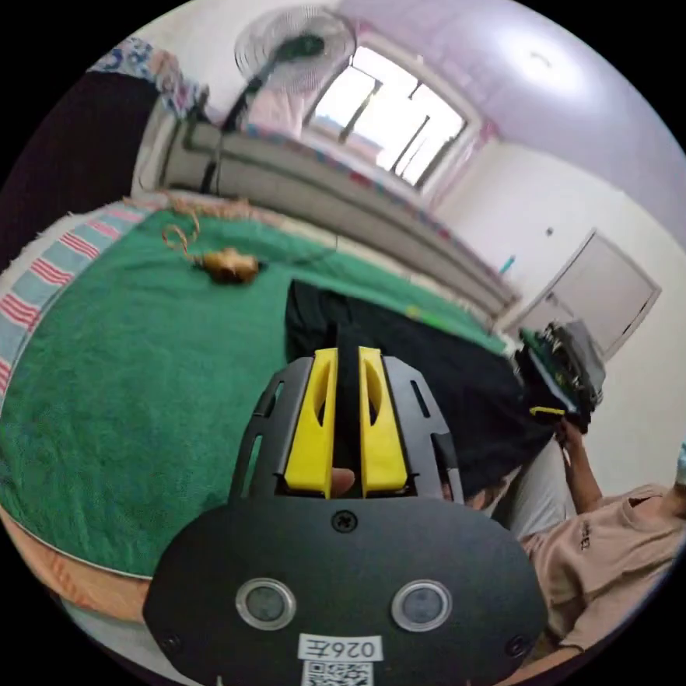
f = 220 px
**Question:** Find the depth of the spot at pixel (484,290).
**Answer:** 205.7 centimeters.

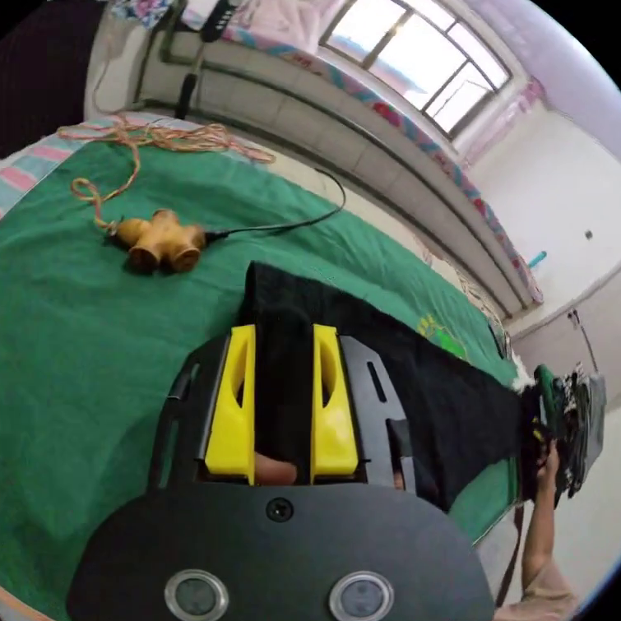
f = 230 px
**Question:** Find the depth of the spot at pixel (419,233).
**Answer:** 138.7 centimeters.

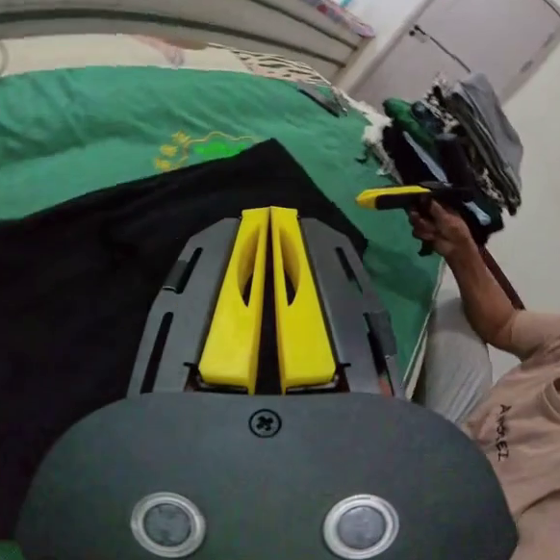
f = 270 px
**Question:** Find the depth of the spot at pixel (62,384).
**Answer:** 18.9 centimeters.

